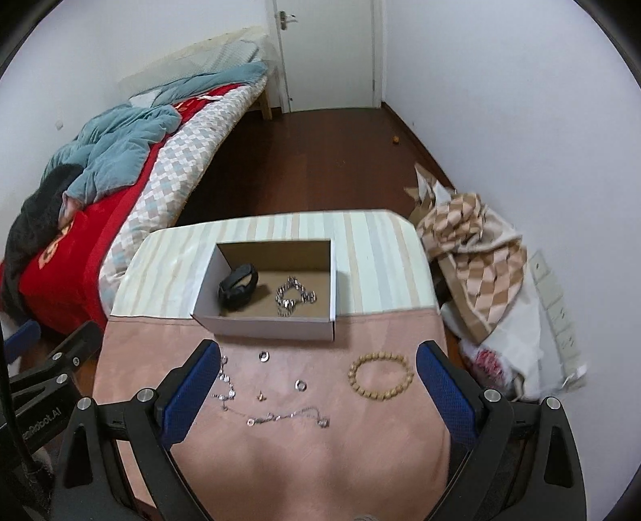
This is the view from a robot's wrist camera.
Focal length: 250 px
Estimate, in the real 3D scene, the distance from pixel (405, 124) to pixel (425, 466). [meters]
~1.973 meters
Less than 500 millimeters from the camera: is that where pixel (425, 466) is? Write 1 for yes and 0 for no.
1
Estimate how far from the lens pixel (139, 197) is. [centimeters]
Maybe 54.8 centimeters.
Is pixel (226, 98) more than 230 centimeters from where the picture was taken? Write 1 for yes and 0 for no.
0
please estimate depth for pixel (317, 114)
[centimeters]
About 198.4 centimeters.
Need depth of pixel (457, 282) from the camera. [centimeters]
About 63.0 centimeters.
